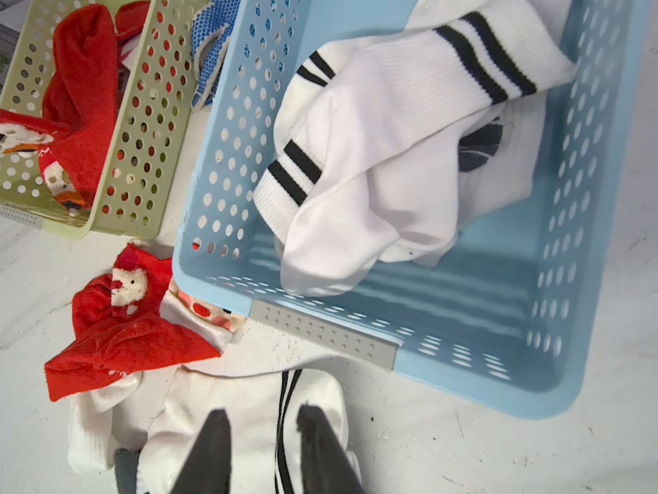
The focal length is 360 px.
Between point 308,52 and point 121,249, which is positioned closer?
point 308,52

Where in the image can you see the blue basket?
(477, 352)

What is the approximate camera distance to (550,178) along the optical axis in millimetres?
241

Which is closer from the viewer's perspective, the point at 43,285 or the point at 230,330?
the point at 230,330

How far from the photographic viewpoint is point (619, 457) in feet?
0.739

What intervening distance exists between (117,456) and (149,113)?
0.911ft

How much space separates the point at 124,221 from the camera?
289mm

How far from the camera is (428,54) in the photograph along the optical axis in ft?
0.770

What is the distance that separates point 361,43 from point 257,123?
92 millimetres

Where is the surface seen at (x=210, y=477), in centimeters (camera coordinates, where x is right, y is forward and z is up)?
(-2.4, 7.0, -4.2)

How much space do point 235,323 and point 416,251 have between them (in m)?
0.158

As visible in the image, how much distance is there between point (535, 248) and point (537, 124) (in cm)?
6.8

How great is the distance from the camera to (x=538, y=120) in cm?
23.0

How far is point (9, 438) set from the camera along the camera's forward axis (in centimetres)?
35.7

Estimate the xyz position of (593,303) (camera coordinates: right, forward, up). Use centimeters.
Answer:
(9.8, 16.2, -1.9)

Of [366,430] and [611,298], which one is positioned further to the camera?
[366,430]

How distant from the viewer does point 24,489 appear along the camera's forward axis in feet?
1.114

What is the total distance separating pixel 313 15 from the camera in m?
0.311
